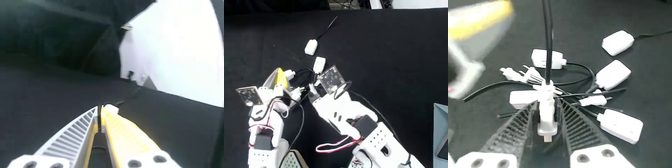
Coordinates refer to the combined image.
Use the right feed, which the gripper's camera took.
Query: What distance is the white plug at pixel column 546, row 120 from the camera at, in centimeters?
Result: 12.6
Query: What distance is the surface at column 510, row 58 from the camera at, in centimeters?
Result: 30.7
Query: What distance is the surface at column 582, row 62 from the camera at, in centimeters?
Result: 29.2
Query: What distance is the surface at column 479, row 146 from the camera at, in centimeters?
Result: 23.1
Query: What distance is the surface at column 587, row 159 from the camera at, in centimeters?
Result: 7.4
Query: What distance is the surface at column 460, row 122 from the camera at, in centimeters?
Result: 25.0
